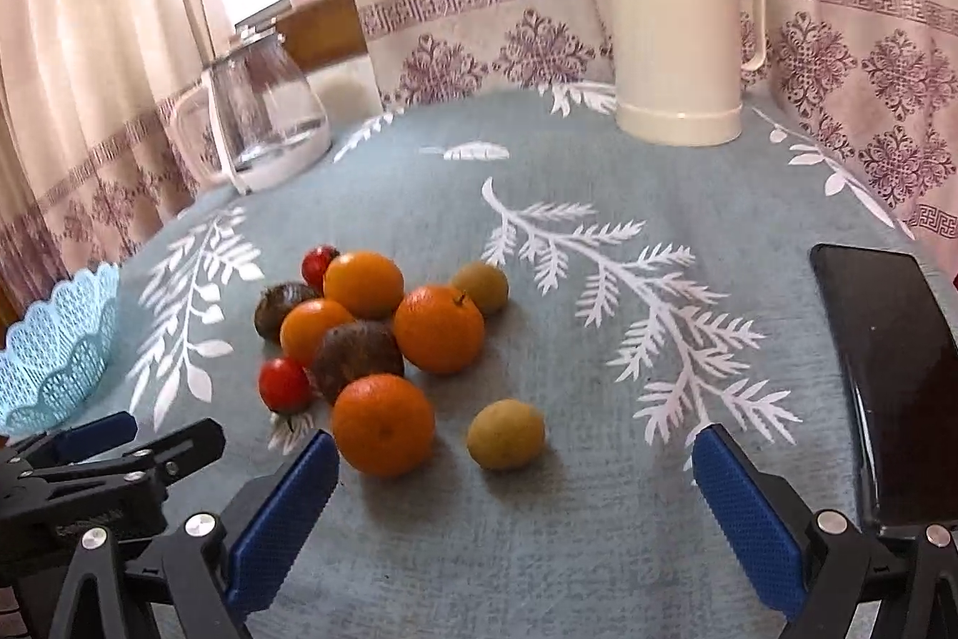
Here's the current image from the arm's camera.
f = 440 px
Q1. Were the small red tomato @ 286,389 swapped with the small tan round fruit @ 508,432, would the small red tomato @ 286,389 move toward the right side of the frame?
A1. yes

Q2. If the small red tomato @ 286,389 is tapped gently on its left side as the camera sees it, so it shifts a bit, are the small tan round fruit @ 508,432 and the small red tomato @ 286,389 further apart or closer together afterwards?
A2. closer together

